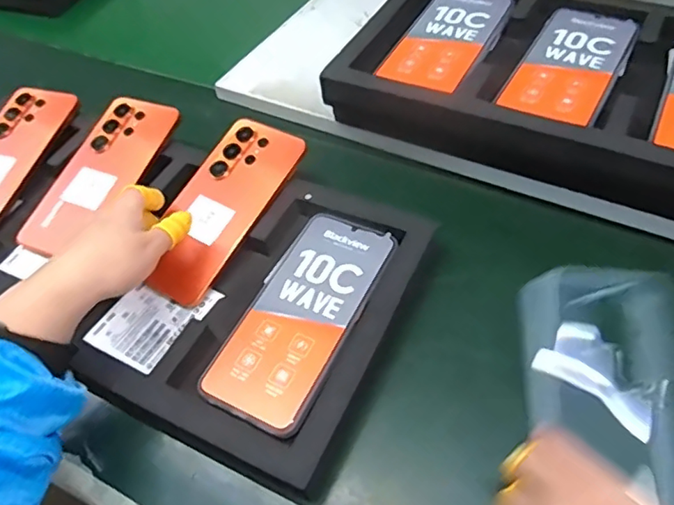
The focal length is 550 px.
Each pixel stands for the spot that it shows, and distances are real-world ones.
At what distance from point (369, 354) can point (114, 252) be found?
182 millimetres

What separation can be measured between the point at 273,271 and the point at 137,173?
0.171m

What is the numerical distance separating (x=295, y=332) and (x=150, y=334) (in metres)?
0.117

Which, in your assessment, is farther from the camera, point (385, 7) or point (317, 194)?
point (385, 7)

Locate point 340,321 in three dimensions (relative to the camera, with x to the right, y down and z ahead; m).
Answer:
(0.003, 0.050, 0.398)

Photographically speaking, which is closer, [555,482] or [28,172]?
[555,482]

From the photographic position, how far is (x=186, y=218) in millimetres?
428

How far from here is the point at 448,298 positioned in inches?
16.65

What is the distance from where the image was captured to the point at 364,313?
1.297 ft

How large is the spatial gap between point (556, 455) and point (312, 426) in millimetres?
145

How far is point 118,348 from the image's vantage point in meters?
0.426

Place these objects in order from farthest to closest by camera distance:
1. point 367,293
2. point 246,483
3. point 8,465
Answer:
point 367,293, point 246,483, point 8,465

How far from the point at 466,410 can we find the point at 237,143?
295mm

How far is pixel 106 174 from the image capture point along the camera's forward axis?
510 millimetres

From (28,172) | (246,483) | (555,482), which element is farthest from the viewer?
(28,172)

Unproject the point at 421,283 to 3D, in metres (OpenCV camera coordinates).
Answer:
(0.067, 0.025, 0.433)

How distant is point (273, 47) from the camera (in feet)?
2.073

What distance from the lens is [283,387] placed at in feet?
1.234

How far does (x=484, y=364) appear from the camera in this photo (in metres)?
0.391

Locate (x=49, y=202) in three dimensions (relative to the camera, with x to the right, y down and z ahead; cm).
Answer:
(-25.9, -4.5, 51.1)

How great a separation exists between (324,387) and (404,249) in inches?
4.85

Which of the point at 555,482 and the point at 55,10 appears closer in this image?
the point at 555,482

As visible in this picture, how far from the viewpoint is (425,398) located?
0.385m
